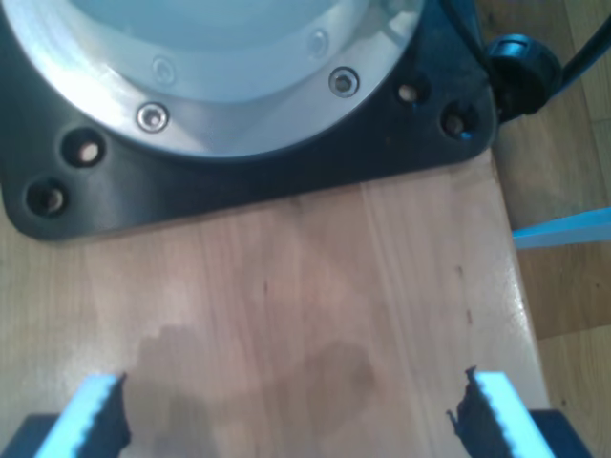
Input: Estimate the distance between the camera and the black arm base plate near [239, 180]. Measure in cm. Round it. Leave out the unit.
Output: 16
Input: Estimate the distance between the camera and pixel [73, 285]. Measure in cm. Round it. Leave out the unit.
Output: 17
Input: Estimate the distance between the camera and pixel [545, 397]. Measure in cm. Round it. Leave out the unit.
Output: 18
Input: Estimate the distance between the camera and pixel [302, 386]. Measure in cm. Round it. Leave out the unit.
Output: 18
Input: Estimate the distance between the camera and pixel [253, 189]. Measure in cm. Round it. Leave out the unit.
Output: 17
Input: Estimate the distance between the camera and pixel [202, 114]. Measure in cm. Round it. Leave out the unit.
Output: 14
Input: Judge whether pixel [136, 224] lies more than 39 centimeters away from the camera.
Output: no
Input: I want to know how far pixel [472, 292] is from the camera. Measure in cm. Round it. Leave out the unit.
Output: 18
